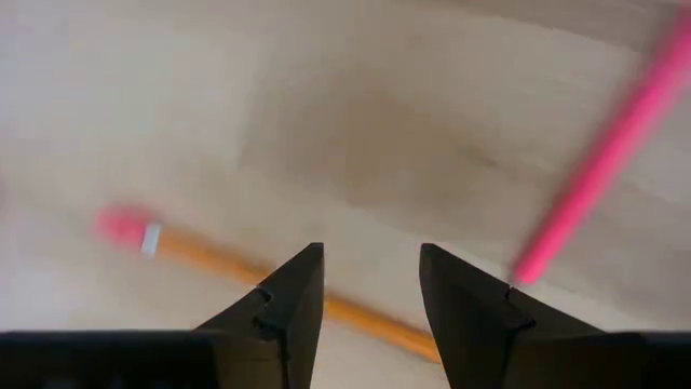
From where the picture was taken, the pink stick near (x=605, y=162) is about 0.111 meters away.
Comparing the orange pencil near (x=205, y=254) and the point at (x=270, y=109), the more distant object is the orange pencil near (x=205, y=254).
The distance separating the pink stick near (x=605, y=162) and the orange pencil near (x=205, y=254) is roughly 0.150 meters.
